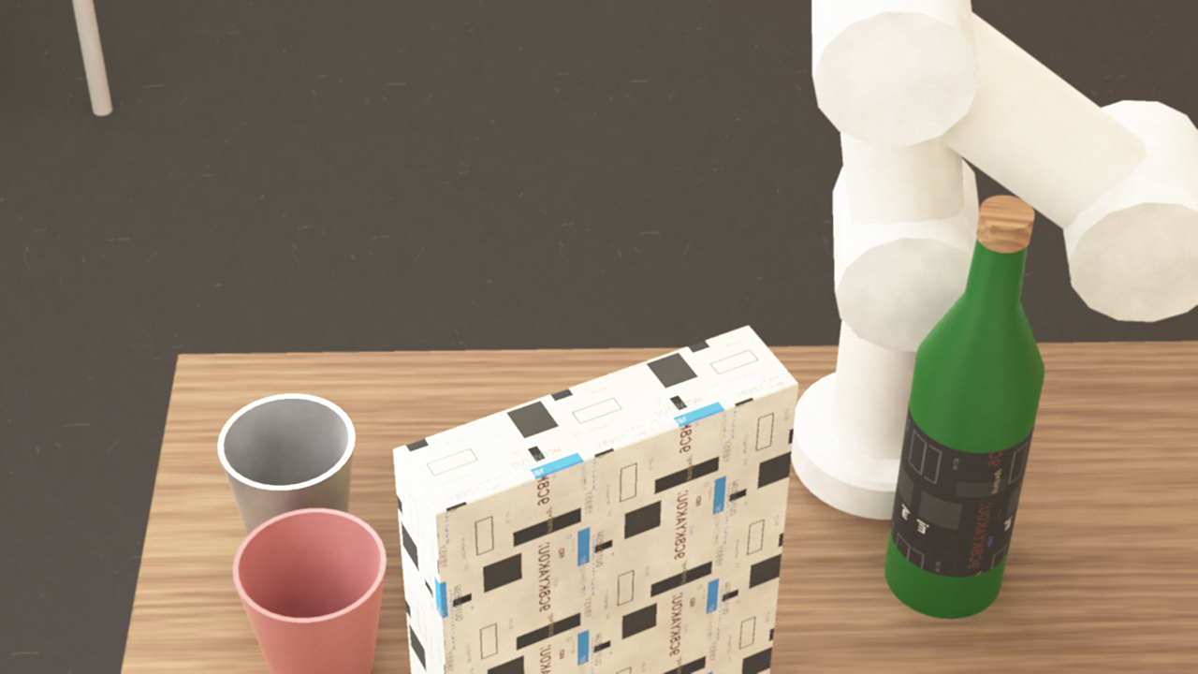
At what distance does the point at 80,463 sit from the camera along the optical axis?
256.1 cm

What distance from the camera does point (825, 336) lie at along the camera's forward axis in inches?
108.19

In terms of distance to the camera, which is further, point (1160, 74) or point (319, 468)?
point (1160, 74)

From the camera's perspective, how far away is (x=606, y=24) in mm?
3295

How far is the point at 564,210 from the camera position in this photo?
294.3 cm

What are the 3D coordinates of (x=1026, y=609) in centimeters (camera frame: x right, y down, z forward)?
(27.4, 17.5, 133.5)

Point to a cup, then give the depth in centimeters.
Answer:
(287,457), 135.9 centimeters

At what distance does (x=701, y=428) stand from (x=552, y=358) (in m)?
0.443

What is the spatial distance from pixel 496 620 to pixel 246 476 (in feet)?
1.017

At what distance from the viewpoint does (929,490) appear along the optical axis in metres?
1.262

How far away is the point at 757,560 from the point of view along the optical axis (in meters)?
1.172

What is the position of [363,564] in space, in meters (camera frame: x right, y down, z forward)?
(-0.144, 0.140, 1.274)

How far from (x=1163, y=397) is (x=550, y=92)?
178.8 cm

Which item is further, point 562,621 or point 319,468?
point 319,468

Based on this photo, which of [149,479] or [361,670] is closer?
[361,670]

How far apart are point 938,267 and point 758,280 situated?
5.181 ft

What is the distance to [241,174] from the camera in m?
2.997

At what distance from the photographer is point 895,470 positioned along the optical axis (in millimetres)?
1378
